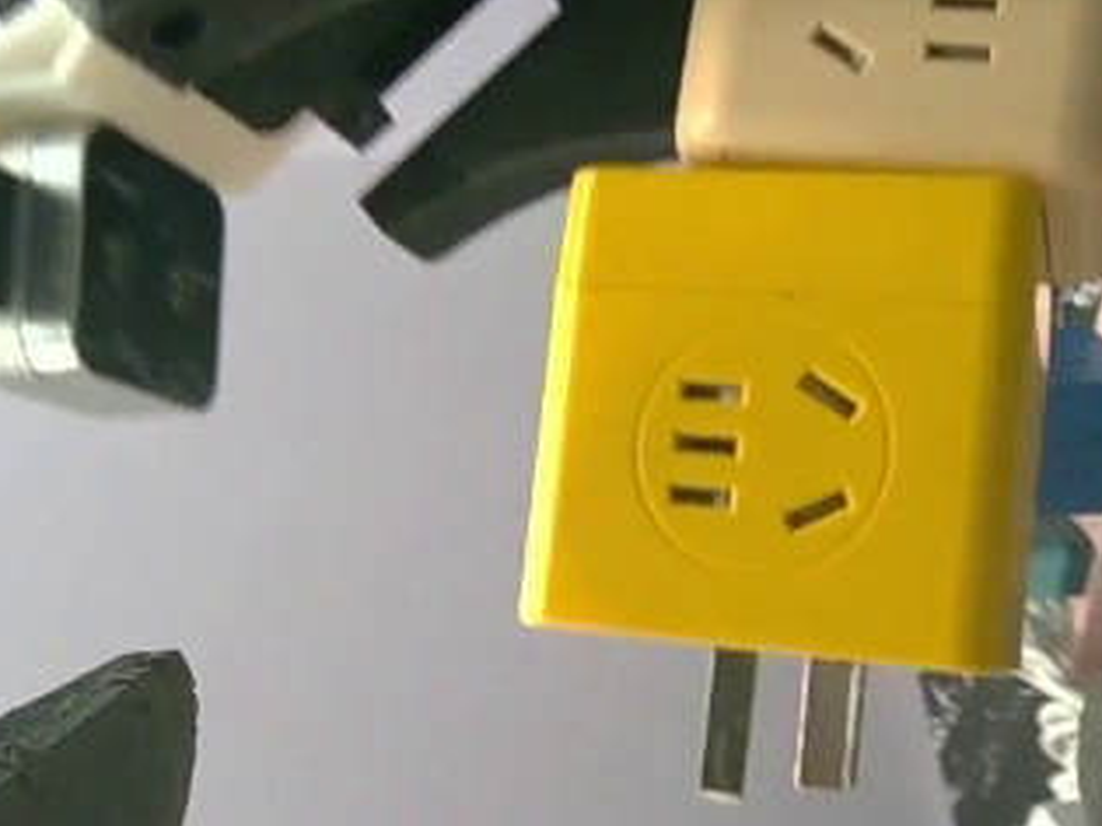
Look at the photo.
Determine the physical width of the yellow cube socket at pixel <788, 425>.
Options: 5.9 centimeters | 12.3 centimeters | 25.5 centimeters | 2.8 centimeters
5.9 centimeters
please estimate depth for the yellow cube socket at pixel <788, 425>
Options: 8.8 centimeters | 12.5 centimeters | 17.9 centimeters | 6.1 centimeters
17.9 centimeters
